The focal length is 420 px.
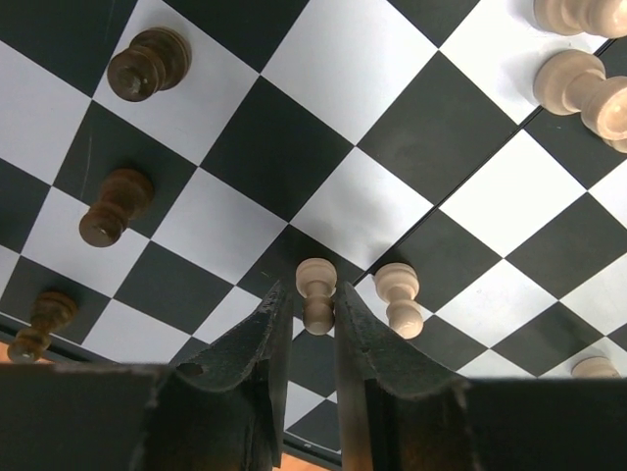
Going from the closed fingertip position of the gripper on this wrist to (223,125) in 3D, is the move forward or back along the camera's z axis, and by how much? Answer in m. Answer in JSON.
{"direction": "back", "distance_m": 0.021}

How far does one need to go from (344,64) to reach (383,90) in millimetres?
14

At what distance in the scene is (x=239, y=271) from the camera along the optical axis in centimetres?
16.0

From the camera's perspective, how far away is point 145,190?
135mm

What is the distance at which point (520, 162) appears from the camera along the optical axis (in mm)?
136

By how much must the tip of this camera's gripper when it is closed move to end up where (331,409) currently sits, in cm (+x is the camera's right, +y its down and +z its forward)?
(0.9, 6.8, 6.0)

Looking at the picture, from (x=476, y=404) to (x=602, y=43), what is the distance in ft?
0.413

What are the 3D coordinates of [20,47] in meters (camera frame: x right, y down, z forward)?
(-0.080, -0.052, 0.116)

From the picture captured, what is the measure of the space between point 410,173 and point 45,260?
5.34 inches

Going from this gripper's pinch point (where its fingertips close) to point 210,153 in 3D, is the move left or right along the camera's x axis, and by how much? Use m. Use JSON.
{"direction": "left", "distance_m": 0.032}

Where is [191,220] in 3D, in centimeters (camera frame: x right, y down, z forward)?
(-4.2, -0.5, 14.7)

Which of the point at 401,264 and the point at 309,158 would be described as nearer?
the point at 309,158

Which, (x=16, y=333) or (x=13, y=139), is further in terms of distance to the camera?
(x=16, y=333)

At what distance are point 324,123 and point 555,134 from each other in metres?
0.072

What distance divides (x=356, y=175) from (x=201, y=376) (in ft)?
0.287

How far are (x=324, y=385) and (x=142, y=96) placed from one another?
15.0cm

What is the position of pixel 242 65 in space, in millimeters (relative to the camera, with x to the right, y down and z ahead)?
(-20, -48, 119)

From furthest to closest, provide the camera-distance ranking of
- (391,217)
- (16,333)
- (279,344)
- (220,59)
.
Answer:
(16,333) > (391,217) > (220,59) > (279,344)

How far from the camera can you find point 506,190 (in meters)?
0.141

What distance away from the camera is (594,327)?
0.178 m

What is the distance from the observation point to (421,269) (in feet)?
0.524

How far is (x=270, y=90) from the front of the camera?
0.403 feet

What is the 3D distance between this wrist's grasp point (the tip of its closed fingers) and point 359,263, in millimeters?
21

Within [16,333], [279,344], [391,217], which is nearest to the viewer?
[279,344]

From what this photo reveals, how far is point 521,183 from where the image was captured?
140mm

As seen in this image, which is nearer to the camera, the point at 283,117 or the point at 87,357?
the point at 283,117

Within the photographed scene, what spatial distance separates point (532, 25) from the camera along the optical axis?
0.113 meters
